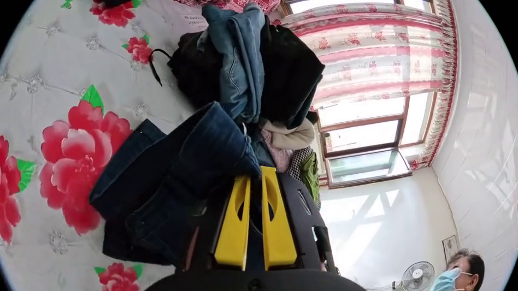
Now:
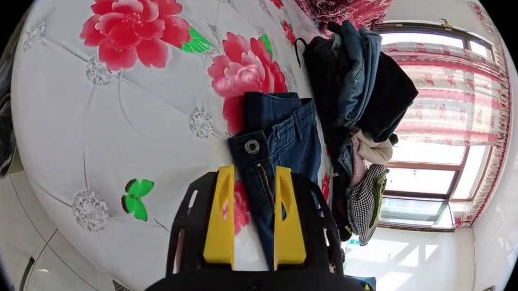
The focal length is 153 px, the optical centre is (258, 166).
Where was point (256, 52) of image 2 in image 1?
[78, 123]
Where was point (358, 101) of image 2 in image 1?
[248, 97]
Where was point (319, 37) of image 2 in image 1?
[187, 34]
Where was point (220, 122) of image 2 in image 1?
[69, 231]
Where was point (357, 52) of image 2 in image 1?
[223, 42]
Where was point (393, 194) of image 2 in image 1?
[338, 154]
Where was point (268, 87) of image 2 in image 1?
[103, 155]
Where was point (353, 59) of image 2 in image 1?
[221, 53]
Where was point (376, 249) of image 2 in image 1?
[337, 209]
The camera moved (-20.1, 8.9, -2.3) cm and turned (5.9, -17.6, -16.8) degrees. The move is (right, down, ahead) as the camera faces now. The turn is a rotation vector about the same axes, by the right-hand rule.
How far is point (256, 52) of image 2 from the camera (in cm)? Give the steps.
Same point in image 1: (78, 123)
Lens distortion: too large to triangulate
Depth by eye ≈ 23.9 cm
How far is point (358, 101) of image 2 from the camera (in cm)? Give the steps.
Same point in image 1: (248, 97)
Lens distortion: too large to triangulate
Depth by eye ≈ 44.9 cm
